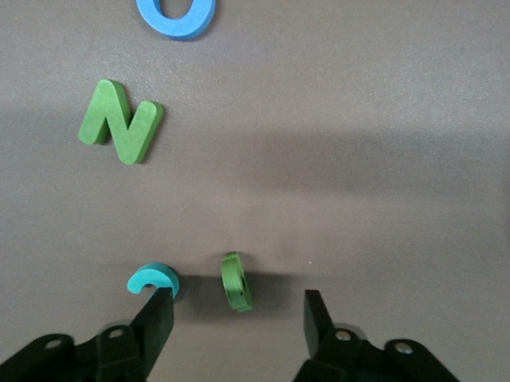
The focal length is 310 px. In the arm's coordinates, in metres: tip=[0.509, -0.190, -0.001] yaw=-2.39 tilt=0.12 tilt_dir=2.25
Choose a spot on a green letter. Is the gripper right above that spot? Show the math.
Green letter: pixel (237, 281)
Where the gripper would land: (238, 311)
Error right in the picture ≈ 0.002 m
Error up in the picture ≈ 0.026 m
Picture right, in the arm's axes = (cos(yaw), sin(yaw)) = (cos(-2.39), sin(-2.39)) = (-0.731, -0.683)
Picture up, in the arm's axes = (-sin(yaw), cos(yaw)) = (0.683, -0.731)
Move = error right × picture right + error up × picture up = 0.002 × (-0.731, -0.683) + 0.026 × (0.683, -0.731) = (0.016, -0.020) m
New position = tip + move = (0.509, -0.190) + (0.016, -0.020) = (0.525, -0.210) m
Distance to move = √(0.016² + (-0.020)²) = 0.026 m
Lined up (within 0.02 m)? 0.026 ≥ 0.02, so no
